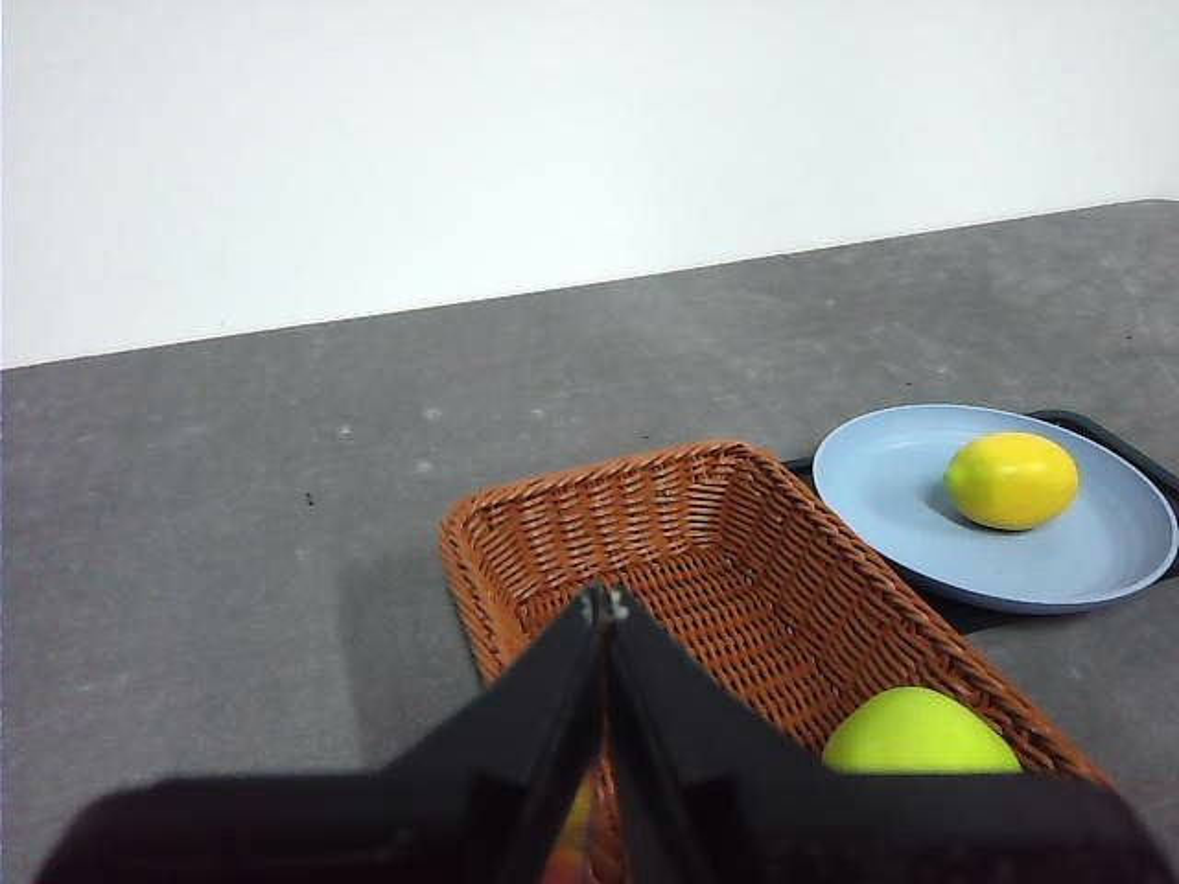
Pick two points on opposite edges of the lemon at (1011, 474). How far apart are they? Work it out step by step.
True size: about 5.7 cm
Edges: (1011, 433), (1011, 531)
Size in the image = 531 - 433 = 98 px
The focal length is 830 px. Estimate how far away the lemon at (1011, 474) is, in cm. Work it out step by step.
Distance from the camera = focal length * true size / size in the image = 830 * 5.7 / 98 = 48.3 cm
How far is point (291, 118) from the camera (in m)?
0.696
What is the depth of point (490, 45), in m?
0.718
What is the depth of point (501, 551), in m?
0.451
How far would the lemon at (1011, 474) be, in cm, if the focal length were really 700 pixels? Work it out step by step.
Distance from the camera = focal length * true size / size in the image = 700 * 5.7 / 98 = 40.7 cm
